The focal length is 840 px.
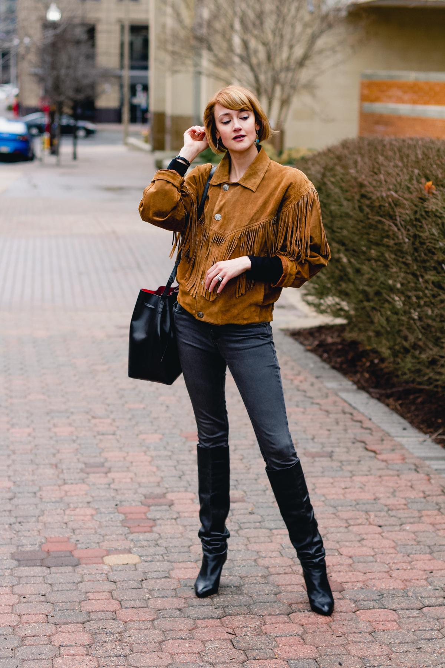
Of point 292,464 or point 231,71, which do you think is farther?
point 231,71

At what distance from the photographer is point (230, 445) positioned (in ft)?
17.3

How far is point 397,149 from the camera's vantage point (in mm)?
6684

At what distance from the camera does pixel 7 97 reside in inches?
3147

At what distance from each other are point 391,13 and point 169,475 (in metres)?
17.7

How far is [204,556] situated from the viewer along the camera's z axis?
3.42 m

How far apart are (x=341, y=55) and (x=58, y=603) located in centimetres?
1841

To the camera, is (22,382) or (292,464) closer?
(292,464)

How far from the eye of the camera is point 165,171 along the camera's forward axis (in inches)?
122

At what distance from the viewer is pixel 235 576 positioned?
3.59 meters

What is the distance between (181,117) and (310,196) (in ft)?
100

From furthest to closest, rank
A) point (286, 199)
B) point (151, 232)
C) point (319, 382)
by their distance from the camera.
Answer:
point (151, 232), point (319, 382), point (286, 199)

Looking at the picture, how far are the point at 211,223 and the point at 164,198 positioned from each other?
209mm

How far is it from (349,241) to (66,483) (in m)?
3.26

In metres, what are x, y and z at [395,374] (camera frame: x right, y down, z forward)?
(1.39, 0.32, 6.70)

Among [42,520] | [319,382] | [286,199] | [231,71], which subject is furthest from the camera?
[231,71]

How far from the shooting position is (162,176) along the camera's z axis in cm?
307

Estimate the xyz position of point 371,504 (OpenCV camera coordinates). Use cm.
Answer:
(78, 90, 441)

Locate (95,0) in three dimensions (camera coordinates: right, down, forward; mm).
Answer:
(-9546, -24969, 62625)

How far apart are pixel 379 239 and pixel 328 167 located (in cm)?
181

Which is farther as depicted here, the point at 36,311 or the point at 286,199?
the point at 36,311

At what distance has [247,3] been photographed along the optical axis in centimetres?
1605

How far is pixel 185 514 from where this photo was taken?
166 inches
